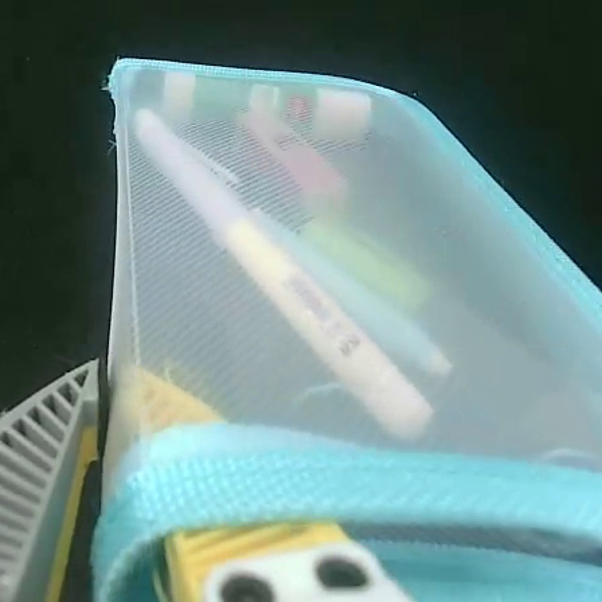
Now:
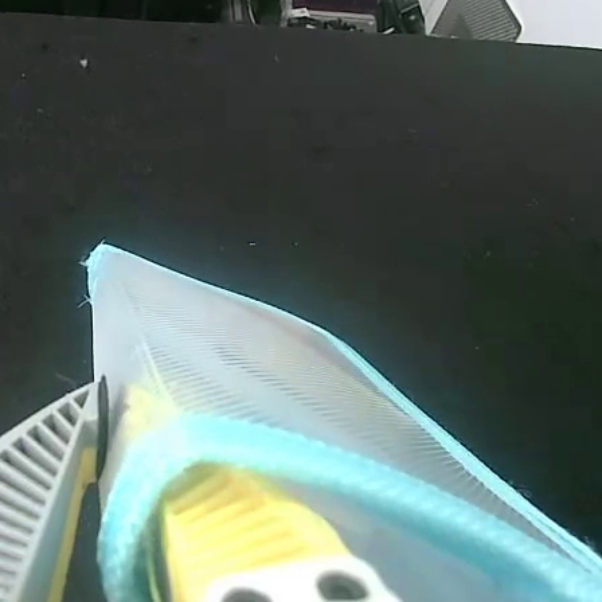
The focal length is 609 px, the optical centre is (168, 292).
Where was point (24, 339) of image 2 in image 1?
[69, 200]
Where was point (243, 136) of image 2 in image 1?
out of view
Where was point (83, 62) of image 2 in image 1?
out of view
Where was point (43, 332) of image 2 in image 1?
[91, 193]
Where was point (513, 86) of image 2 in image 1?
out of view
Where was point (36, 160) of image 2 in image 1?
out of view
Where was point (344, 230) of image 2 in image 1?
[484, 75]
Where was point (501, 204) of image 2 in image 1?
out of view
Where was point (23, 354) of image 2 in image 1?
[67, 219]
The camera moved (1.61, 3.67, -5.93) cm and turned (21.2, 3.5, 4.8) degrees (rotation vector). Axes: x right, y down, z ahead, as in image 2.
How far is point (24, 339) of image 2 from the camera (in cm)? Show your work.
In image 1: (69, 200)
Lens distortion: small
With the camera's turn undone = (69, 200) rotated by (-21.2, -3.5, -4.8) degrees = (30, 439)
Disparity in y = 439 - 339 = 100 px
Pixels from centre = 439 - 292 = 147 px
Depth = (focal length · move down - pixels from centre · move ahead) / disparity = (609 · 3.67 - 147 · (-5.93)) / 100 = (2235.03 - (-871.71)) / 100 = 3106.74 / 100 = 31.1 cm
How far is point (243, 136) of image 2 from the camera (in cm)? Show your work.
In image 1: out of view, so can't triangulate
Depth ≈ 40.8 cm
